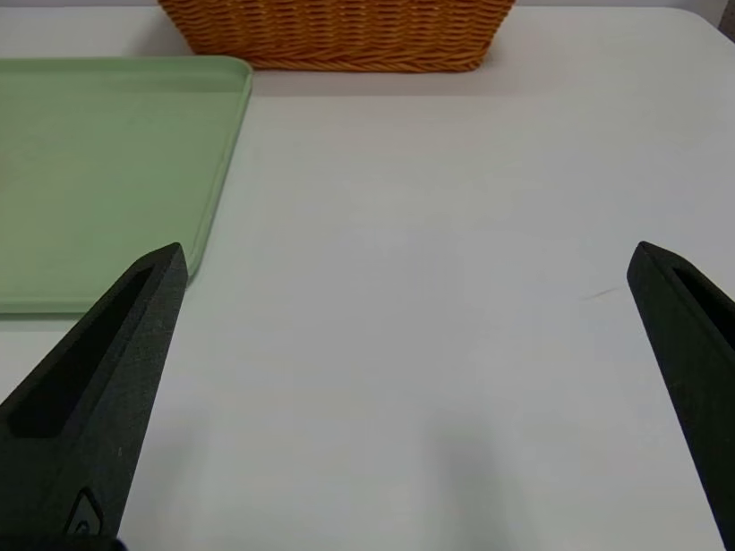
Operator: please estimate depth for pixel <264, 521>
Give it in cm.
Robot: It's roughly 18.8 cm from the lens.
Operator: camera to pixel <129, 450> distance pls
Give it in cm.
Robot: I'd say 8.9 cm.
Operator: Along the viewing direction, how far away is pixel <245, 384> (cm)?
Robot: The depth is 23.0 cm.
Operator: what depth is pixel <4, 203> at
Give it in cm.
Robot: Estimated at 31.7 cm.
Operator: How much more distant from the viewpoint is pixel <325, 80> than pixel <501, 276> (cm)?
Robot: Around 16.5 cm, I think.
Operator: How far apart, point to point, are pixel <4, 203> and pixel <191, 24> (cm)?
Robot: Just about 19.5 cm.
